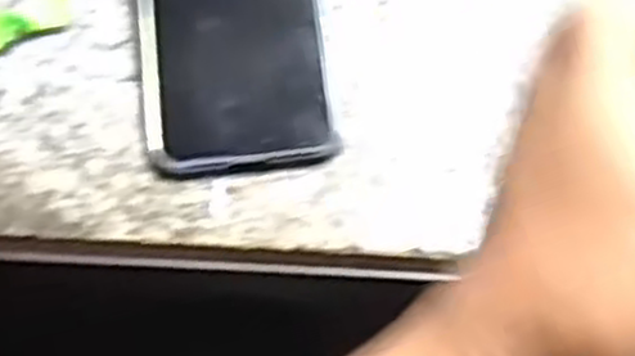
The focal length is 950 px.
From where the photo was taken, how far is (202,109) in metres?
0.378

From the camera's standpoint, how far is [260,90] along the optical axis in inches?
14.98

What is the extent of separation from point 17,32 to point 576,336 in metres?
0.311

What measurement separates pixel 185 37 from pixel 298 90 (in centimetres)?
5.1

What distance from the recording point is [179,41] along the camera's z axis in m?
0.387

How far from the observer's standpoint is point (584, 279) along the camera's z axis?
159mm

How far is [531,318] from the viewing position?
0.536ft

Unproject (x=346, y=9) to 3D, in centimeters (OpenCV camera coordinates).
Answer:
(1.3, -7.3, 41.0)

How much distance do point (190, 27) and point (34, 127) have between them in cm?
7.5

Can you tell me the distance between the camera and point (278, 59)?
1.261ft

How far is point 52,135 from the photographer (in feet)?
1.285

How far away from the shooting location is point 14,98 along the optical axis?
40.0 centimetres

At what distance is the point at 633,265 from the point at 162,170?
0.816 feet

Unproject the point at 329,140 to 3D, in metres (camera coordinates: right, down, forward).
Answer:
(0.005, -0.015, 0.377)

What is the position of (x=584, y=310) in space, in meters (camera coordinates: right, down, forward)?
(0.045, 0.022, 0.159)

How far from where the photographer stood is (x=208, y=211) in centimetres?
37.4

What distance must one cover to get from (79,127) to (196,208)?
0.062 meters
